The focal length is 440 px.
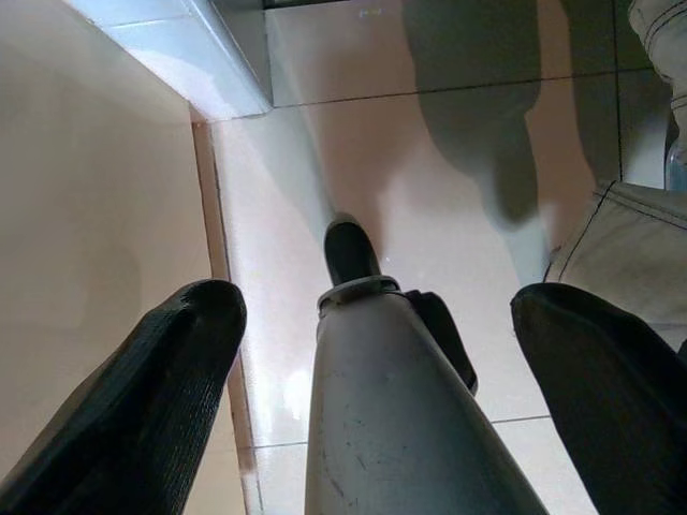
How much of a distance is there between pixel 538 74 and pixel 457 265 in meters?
0.273

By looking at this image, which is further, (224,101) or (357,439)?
(224,101)

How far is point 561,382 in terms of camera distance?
8.7 centimetres

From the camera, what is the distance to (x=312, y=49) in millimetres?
561

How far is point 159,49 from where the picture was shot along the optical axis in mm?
384

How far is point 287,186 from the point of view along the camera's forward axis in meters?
0.594

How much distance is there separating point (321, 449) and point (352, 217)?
0.485 m

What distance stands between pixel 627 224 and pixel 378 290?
19.9cm

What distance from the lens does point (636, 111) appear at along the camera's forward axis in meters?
0.575

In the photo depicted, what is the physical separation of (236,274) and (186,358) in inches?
21.94

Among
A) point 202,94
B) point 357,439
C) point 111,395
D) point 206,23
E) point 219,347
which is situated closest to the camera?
point 111,395

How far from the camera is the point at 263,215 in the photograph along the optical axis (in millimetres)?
601

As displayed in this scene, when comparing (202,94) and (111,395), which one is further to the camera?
(202,94)

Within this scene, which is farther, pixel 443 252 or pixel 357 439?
pixel 443 252

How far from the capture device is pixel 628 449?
0.069 m

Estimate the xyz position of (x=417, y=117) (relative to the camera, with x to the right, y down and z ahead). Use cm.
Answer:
(9.3, -18.5, 57.9)

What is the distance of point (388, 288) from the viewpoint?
26.9cm

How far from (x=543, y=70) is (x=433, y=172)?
19.4 centimetres

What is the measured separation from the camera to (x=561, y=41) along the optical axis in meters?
0.565

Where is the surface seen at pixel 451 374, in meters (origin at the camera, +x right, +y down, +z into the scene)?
(0.038, 0.043, 0.160)

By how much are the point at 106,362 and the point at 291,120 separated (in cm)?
54.8

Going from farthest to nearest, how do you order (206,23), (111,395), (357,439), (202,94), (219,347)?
(202,94), (206,23), (357,439), (219,347), (111,395)

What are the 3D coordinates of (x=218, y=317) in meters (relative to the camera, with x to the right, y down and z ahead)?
(-0.025, 0.012, 0.087)
